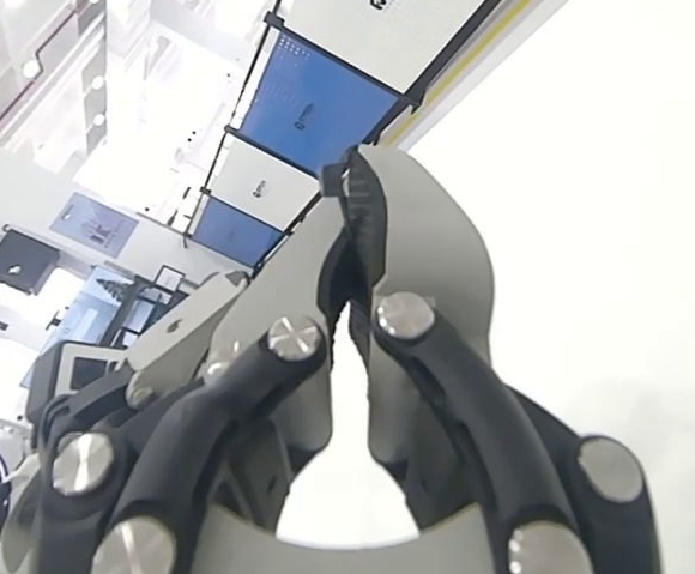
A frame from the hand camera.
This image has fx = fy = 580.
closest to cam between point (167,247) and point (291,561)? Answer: point (291,561)
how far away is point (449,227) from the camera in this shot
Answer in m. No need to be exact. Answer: 0.1
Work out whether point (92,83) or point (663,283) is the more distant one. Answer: point (92,83)
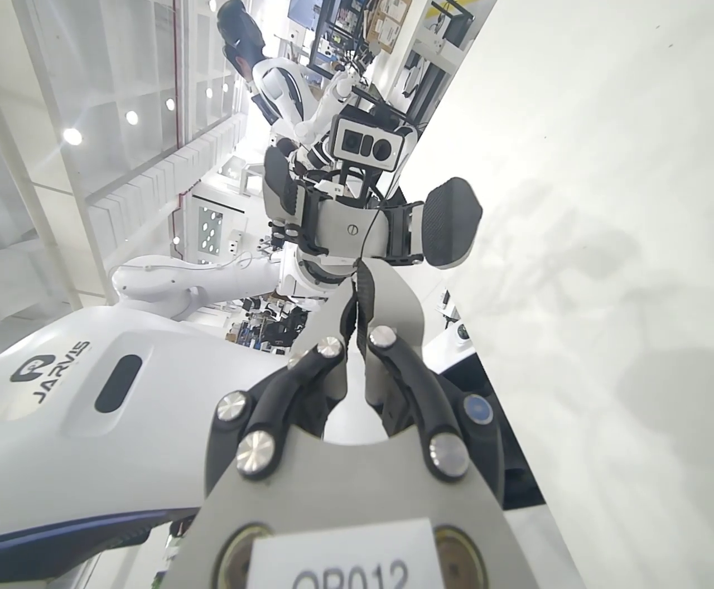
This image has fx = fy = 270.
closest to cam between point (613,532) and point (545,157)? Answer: point (613,532)
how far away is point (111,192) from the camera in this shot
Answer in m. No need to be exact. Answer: 3.5
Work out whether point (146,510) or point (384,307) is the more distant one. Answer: point (146,510)
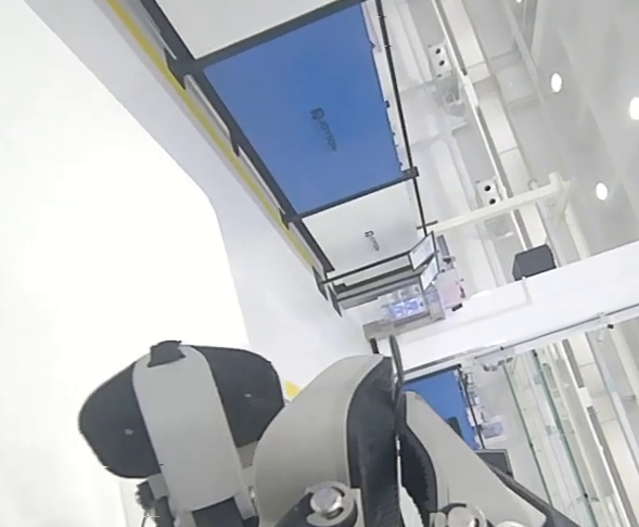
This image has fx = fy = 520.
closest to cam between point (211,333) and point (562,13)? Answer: point (211,333)
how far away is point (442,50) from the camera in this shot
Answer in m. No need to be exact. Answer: 5.1
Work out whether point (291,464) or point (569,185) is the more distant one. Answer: point (569,185)
